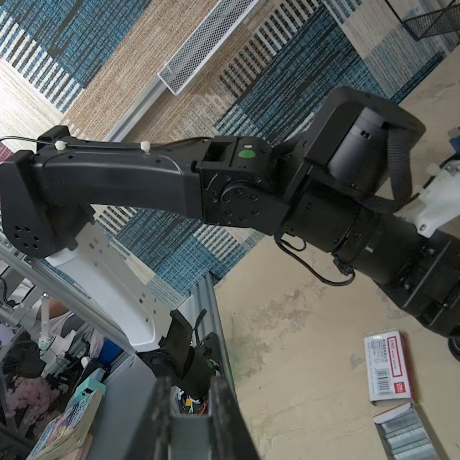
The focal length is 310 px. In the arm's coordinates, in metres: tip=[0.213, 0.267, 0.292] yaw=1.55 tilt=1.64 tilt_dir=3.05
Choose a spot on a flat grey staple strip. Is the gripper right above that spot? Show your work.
Flat grey staple strip: at (191, 453)
Spot straight below the gripper: below the image
Offset right in the image ≈ -0.001 m
Offset up in the image ≈ -0.014 m (measured in the arm's xy plane; from this camera angle, the point appears above the landing spot)
Image right, in the arm's axes = (cos(yaw), sin(yaw)) = (cos(1.55), sin(1.55)) = (0.021, 1.000)
Image up, in the arm's axes = (-sin(yaw), cos(yaw)) = (-1.000, 0.021)
Move = offset right * image right + offset up * image up = -0.001 * (0.021, 1.000) + (-0.014) * (-1.000, 0.021) = (0.014, -0.001) m
Goal = tip + move = (0.213, 0.267) + (0.014, -0.001) = (0.227, 0.266) m
Length of the move = sqrt(0.014^2 + (-0.001)^2) = 0.014 m
Lined up (within 0.02 m)? 0.014 < 0.02, so yes
